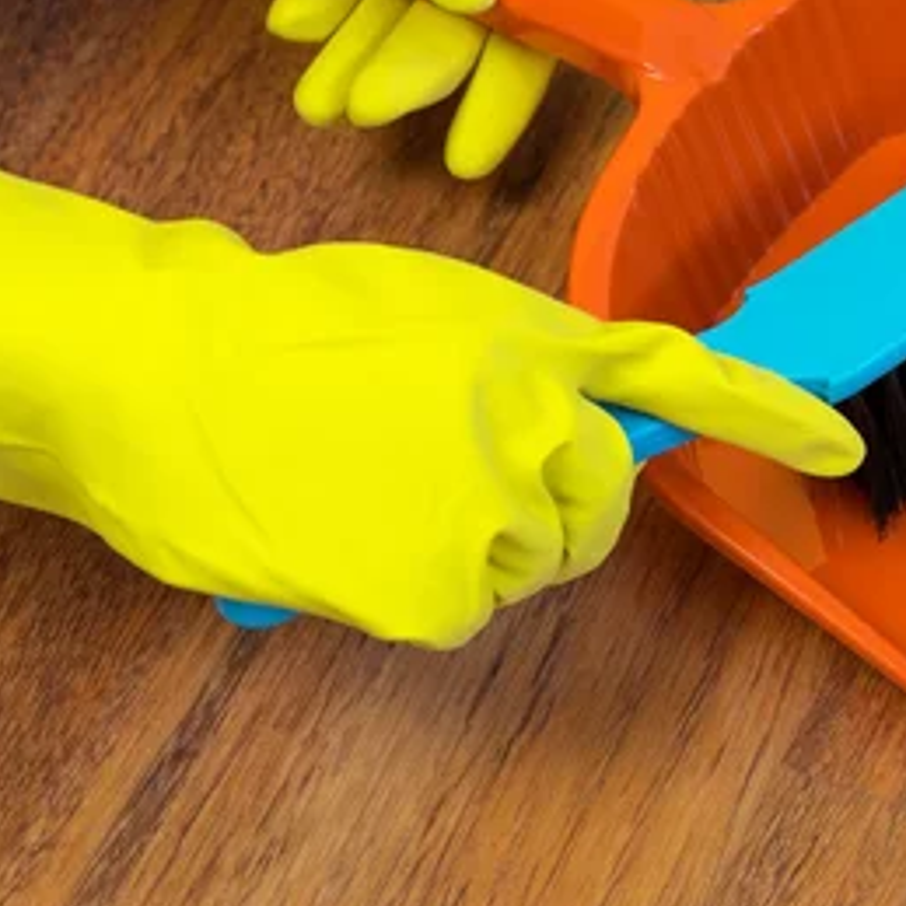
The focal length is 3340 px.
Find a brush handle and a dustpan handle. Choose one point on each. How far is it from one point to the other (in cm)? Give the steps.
Brush handle: at (638, 439), depth ≈ 76.3 cm
Dustpan handle: at (575, 5), depth ≈ 83.9 cm
Difference across the image ≈ 10.7 cm
Depth difference = 83.9 − 76.3 = 7.6 cm
Distance = √(difference across the image² + depth difference²) = √(10.7² + 7.6²) = 13.1 cm
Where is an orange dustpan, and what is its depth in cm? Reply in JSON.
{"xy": [858, 138], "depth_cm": 87.8}
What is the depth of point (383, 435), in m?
0.73
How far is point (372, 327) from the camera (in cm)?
74.1
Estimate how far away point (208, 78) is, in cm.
91.9
